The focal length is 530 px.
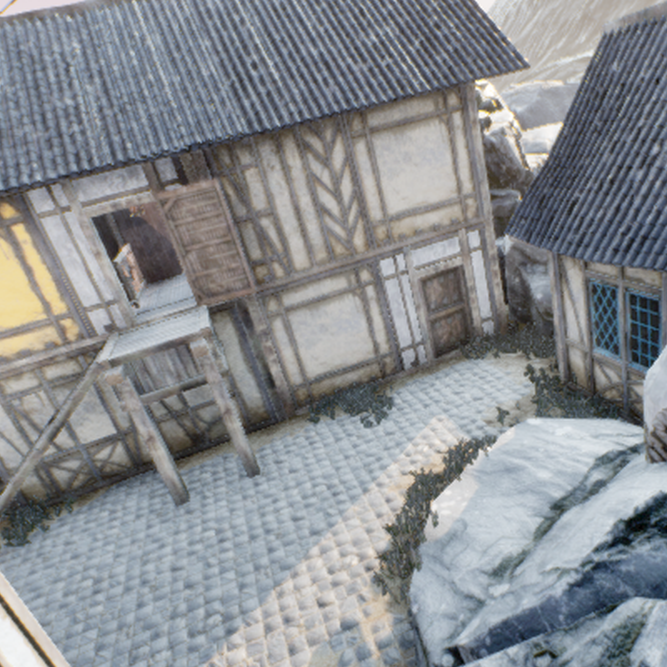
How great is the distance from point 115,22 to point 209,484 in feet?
30.8

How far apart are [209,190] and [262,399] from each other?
4446 mm

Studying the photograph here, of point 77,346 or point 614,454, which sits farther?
point 77,346

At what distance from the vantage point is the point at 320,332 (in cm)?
1200

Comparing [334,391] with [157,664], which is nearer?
[157,664]

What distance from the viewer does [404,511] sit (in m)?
7.83

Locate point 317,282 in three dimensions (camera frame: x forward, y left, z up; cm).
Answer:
(1169, 27, 103)

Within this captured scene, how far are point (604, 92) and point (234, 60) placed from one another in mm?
6876

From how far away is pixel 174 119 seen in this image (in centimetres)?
1025

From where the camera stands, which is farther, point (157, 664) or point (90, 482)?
point (90, 482)

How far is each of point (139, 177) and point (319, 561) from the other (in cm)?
748

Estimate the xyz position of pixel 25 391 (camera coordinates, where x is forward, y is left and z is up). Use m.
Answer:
(10.88, 5.78, -1.17)

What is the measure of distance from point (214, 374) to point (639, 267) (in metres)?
6.99

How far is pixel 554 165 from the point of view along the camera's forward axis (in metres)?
9.32

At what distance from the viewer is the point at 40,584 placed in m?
9.16

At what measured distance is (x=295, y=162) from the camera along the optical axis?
11.0 meters

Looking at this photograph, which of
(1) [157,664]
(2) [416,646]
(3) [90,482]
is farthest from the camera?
(3) [90,482]

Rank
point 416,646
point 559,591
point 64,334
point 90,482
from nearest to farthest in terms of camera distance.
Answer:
point 559,591, point 416,646, point 64,334, point 90,482

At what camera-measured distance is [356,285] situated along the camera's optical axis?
11.9 m

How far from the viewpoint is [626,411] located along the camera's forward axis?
8483 millimetres

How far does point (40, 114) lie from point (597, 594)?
37.4 ft

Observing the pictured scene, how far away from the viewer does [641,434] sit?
7.69 m

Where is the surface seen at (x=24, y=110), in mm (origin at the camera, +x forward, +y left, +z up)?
(10451, 5321, 3822)
